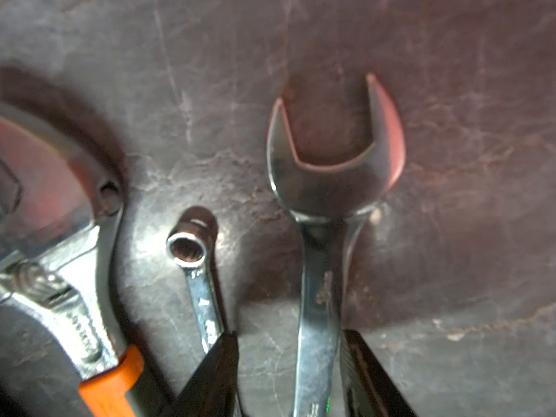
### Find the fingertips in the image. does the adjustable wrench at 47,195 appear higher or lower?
higher

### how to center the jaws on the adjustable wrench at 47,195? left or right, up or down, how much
59mm left and 58mm up

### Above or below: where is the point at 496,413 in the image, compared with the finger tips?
below

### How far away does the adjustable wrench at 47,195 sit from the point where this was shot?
67mm

